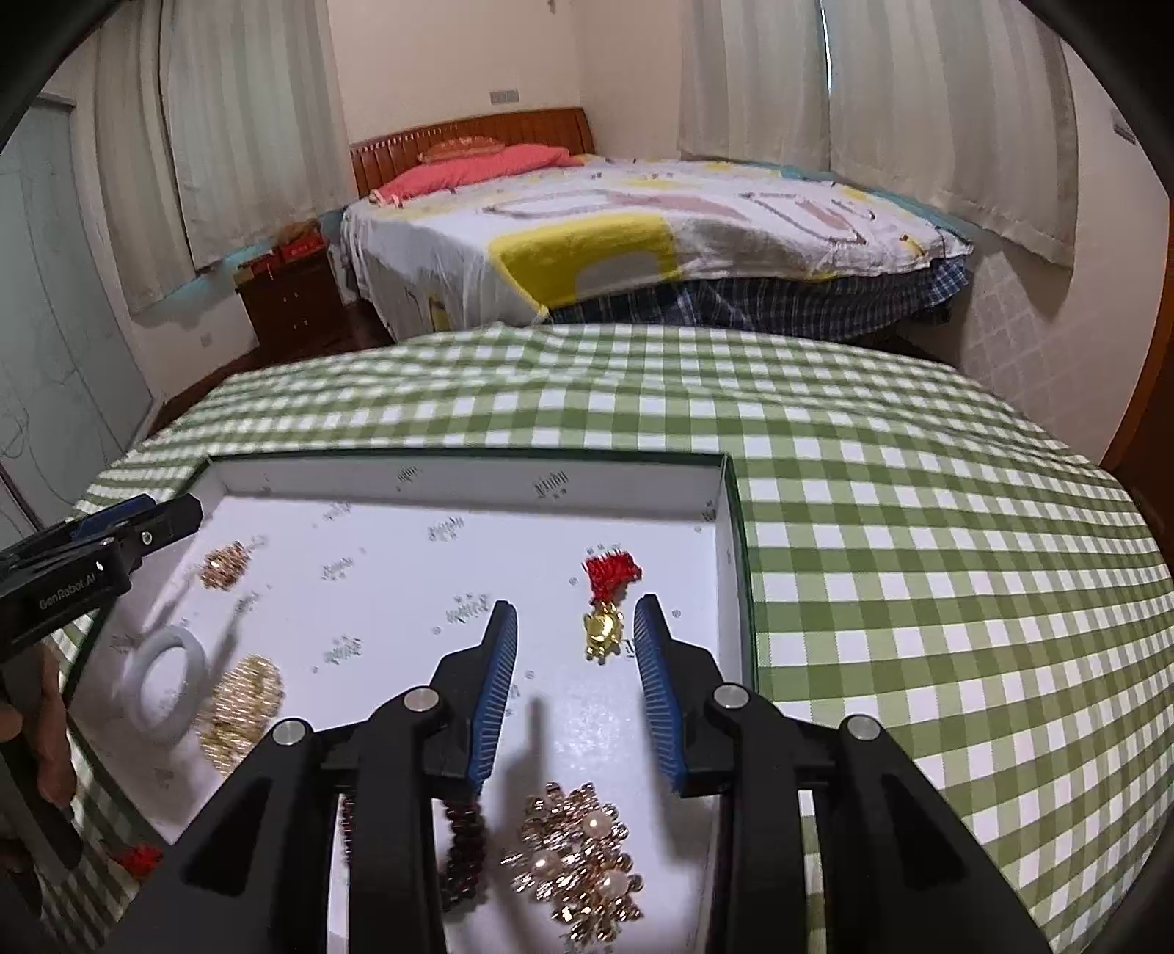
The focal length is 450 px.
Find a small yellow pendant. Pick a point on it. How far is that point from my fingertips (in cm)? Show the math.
Where the fingertips would meet: pixel (576, 627), depth ≈ 12.9 cm
Small yellow pendant: pixel (605, 624), depth ≈ 16.5 cm
Forward = object depth - fingertip depth = 16.5 - 12.9 = 3.6 cm
Right of the fingertips ≈ 1.1 cm
Down from the fingertips ≈ 0.9 cm
Straight-line distance = sqrt(forward^2 + right^2 + down^2) = sqrt(3.6^2 + 1.1^2 + 0.9^2) = 3.9 cm
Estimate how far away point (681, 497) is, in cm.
19.5
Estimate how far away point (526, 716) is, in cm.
14.5
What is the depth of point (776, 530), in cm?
19.3
